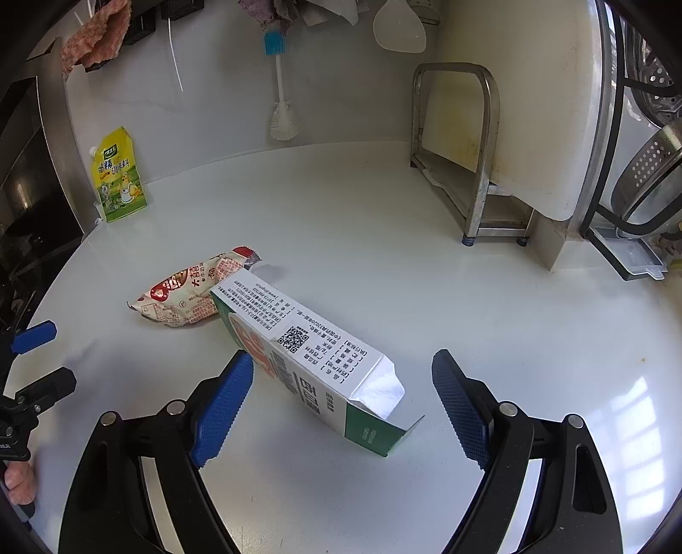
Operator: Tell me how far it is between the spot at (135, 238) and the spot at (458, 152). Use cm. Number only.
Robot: 44.2
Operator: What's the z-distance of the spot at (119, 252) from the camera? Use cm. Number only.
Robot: 28.0
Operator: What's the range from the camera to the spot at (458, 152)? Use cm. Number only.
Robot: 22.5
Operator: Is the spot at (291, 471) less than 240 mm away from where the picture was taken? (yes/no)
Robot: Yes
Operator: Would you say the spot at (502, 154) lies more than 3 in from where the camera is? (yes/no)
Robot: Yes
